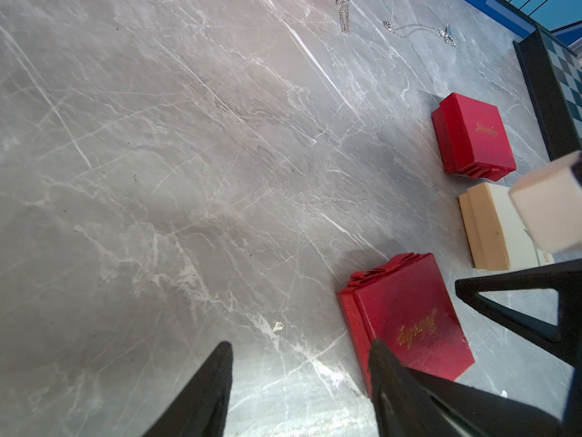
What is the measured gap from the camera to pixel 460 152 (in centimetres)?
26.9

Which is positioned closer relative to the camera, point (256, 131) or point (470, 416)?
point (470, 416)

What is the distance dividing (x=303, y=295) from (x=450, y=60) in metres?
0.408

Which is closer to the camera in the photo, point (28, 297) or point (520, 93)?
point (28, 297)

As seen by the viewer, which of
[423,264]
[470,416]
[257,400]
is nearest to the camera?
[470,416]

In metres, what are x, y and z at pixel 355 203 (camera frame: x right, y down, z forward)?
(0.061, -0.014, 0.229)

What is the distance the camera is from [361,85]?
0.273 meters

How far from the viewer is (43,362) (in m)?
0.133

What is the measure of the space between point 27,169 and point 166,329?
11.9cm

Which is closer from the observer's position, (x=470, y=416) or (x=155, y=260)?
(x=470, y=416)

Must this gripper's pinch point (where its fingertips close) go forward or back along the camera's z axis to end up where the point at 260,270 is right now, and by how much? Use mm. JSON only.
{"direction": "forward", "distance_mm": 87}

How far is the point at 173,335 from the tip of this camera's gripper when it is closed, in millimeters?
98

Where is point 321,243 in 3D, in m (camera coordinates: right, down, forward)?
(0.026, 0.020, 0.206)

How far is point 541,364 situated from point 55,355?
1.442 ft

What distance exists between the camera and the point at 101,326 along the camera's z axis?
0.473 ft

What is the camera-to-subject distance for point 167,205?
0.563 feet

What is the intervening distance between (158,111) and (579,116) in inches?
25.63

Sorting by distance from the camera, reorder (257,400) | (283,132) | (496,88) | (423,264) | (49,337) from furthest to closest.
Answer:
(496,88), (283,132), (423,264), (257,400), (49,337)

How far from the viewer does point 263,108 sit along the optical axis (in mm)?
218

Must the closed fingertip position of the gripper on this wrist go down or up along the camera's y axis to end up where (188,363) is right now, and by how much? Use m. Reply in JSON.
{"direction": "down", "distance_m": 0.034}

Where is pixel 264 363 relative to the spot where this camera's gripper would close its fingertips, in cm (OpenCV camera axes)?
(-2.3, 4.3, 7.3)

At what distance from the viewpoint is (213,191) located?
0.185 m

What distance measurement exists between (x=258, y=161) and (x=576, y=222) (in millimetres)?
183

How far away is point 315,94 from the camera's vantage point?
24.4 cm

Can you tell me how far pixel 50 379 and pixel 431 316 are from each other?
0.236 metres

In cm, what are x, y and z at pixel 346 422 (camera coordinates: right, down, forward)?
(4.1, 13.9, 17.9)

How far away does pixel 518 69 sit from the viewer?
44.9 centimetres
